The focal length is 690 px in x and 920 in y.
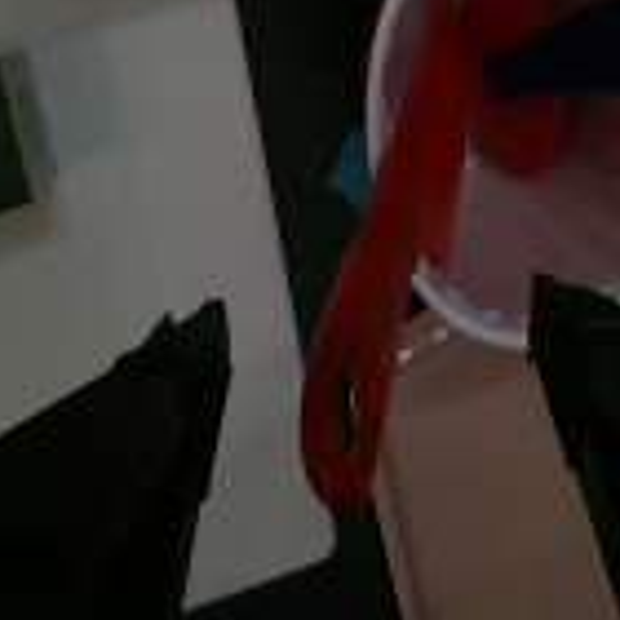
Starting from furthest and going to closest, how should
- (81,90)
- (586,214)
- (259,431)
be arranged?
(259,431) → (81,90) → (586,214)

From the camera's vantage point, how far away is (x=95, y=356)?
303mm

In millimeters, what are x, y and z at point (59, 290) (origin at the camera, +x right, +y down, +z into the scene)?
(-104, -7, 294)

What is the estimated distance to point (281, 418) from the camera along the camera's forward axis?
32.0 cm

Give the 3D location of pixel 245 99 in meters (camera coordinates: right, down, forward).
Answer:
(-0.026, -0.065, 0.283)

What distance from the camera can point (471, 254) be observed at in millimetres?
230

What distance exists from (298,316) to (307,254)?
0.071ft

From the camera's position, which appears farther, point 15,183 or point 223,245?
point 223,245

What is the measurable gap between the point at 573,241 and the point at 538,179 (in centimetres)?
3.0

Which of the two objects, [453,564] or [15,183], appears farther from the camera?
[453,564]

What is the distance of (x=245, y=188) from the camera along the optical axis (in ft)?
0.960

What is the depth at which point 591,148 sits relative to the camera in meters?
0.239

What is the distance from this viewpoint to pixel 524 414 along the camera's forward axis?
1.095 feet

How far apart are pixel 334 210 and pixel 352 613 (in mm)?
154

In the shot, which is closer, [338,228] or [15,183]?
[15,183]

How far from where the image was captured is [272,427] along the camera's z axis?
32.0cm

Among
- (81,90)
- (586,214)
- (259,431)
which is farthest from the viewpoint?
(259,431)

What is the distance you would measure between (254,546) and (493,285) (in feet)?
0.550

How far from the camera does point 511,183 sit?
259mm

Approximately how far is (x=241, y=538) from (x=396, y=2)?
0.219 meters

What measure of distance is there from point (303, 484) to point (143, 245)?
0.364 ft

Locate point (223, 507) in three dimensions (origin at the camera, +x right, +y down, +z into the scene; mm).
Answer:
(-39, 67, 327)

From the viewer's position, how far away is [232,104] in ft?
0.929
